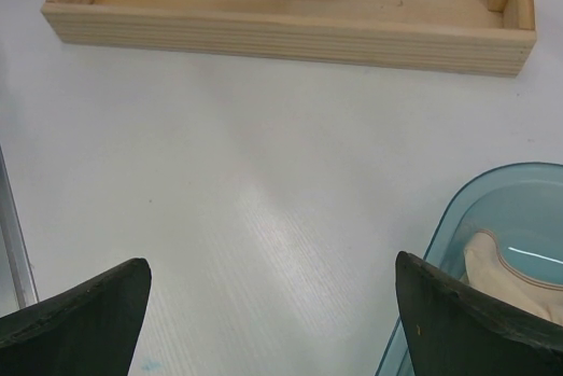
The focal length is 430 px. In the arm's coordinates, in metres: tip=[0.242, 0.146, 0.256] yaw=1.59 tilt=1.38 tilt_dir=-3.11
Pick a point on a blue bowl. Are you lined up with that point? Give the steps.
Blue bowl: pixel (558, 218)
Going straight down, the gripper lands at: (302, 369)
Error right in the picture ≈ 0.211 m
Error up in the picture ≈ 0.099 m
Picture right, in the arm's axes = (cos(yaw), sin(yaw)) = (cos(1.59), sin(1.59)) = (-0.019, 1.000)
Picture up, in the arm's axes = (-sin(yaw), cos(yaw)) = (-1.000, -0.019)
Move = error right × picture right + error up × picture up = 0.211 × (-0.019, 1.000) + 0.099 × (-1.000, -0.019) = (-0.103, 0.209) m
Goal = tip + move = (0.242, 0.146) + (-0.103, 0.209) = (0.139, 0.355) m
Distance to move = √((-0.103)² + 0.209²) = 0.233 m
Lined up (within 0.02 m)? 0.233 ≥ 0.02, so no
